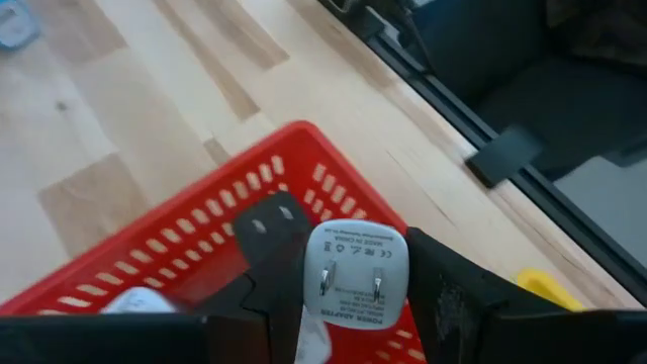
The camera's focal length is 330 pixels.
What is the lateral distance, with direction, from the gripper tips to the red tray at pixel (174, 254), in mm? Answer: 79 mm to the left.
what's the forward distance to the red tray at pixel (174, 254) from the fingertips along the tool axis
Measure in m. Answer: 0.031 m.
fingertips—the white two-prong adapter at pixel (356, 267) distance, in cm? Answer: 1.7 cm.
